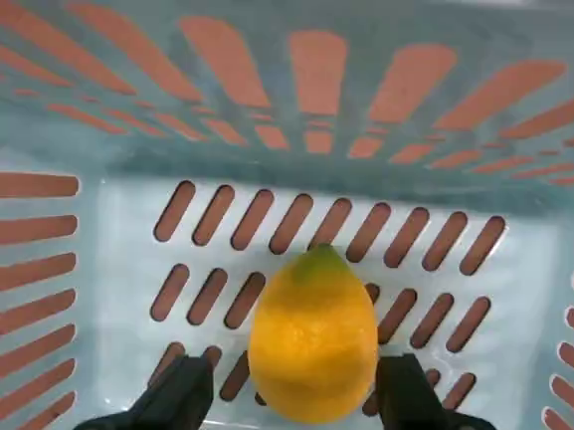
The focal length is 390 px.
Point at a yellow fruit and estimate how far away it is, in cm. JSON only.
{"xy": [313, 338], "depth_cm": 16.7}
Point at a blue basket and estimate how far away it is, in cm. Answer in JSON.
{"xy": [318, 81], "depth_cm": 8.7}
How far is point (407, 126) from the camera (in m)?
0.117
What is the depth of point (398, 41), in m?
0.064
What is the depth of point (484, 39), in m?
0.060
